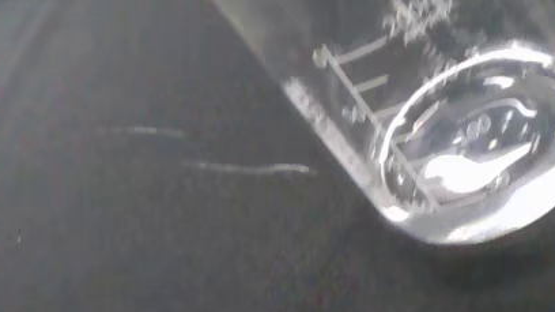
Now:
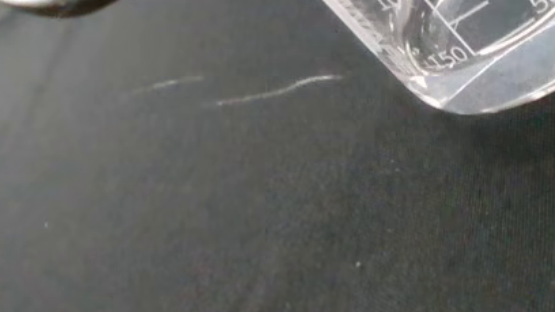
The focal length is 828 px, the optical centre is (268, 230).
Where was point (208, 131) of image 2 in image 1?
[190, 189]
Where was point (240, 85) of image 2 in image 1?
[221, 152]
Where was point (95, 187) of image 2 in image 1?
[72, 214]
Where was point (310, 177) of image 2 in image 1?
[287, 259]
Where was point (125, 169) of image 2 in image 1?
[104, 204]
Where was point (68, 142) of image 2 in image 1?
[40, 160]
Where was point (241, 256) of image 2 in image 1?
out of view
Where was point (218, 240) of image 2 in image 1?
[199, 296]
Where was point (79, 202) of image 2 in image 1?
[55, 225]
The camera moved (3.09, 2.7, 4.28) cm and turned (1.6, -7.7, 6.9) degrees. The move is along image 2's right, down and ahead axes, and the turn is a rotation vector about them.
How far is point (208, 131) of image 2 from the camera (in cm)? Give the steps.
Same point in image 1: (190, 189)
Lens distortion: small
Without the rotation = (190, 189) rotated by (-1.6, 7.7, -6.9) degrees = (298, 215)
Disparity in x = 298 - 208 = 90 px
Pixels from centre = 298 - 268 = 30 px
Depth = (focal length · move right - pixels from centre · move ahead) / disparity = (828 · 3.09 - 30 · 4.28) / 90 = (2558.52 - 128.4) / 90 = 2430.12 / 90 = 27.0 cm
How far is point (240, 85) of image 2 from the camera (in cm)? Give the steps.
Same point in image 1: (221, 152)
Lens distortion: small
Without the rotation = (221, 152) rotated by (-1.6, 7.7, -6.9) degrees = (325, 175)
Disparity in y = 175 - 85 = 90 px
Pixels from centre = 175 - 230 = -55 px
Depth = (focal length · move down - pixels from centre · move ahead) / disparity = (828 · 2.7 - (-55) · 4.28) / 90 = (2235.6 - (-235.4)) / 90 = 2471 / 90 = 27.5 cm
